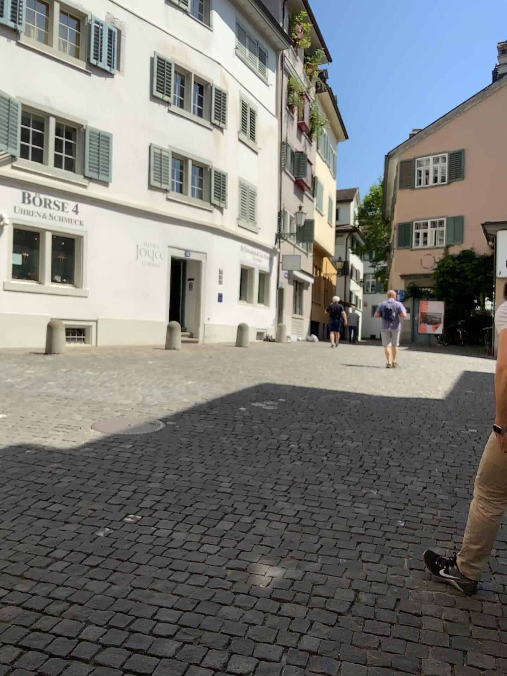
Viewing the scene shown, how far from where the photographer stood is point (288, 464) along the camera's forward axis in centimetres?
472

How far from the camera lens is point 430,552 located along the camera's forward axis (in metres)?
3.02

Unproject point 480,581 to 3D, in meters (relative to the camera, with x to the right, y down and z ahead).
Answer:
(1.10, 1.19, 2.75)

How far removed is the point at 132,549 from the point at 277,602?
2.99 feet

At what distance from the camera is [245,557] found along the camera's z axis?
304 cm

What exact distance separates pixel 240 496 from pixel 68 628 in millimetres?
1721

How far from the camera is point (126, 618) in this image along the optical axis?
2.46m

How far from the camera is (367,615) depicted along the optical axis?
99.3 inches

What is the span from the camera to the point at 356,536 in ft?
10.9

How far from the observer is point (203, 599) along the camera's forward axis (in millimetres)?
2619

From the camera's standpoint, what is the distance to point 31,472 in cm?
435

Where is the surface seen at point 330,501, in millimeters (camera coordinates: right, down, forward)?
(519, 1138, 3893)

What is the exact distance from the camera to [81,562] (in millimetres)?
2928

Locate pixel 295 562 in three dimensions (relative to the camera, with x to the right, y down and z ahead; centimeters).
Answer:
(22, 120, 300)
